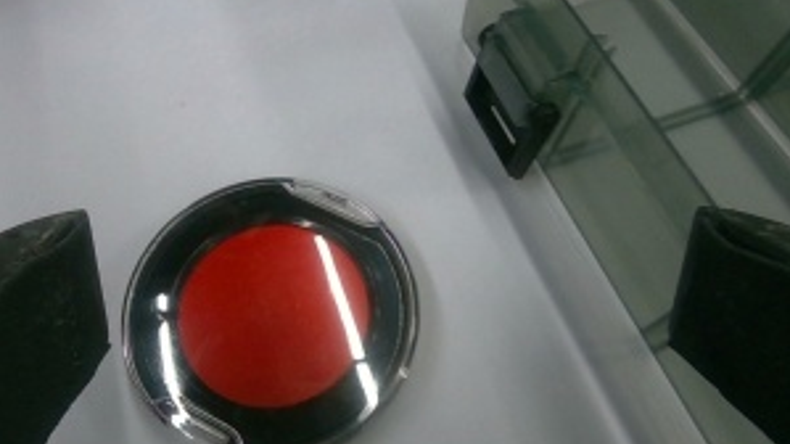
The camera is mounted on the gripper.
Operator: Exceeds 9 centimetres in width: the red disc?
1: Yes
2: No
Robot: 2
